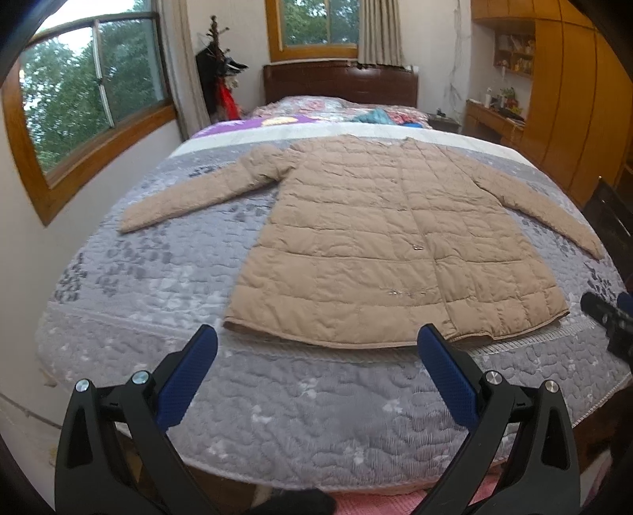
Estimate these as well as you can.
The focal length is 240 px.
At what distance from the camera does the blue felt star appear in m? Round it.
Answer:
This image doesn't seem to have a blue felt star in it.
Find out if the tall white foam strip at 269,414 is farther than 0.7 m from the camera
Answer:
This image doesn't seem to have a tall white foam strip in it.
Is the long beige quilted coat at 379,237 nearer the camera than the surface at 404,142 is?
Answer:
Yep.
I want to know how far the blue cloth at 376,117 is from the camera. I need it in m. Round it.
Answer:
1.4 m.
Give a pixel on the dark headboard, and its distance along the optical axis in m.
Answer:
340,81, 2.1 m
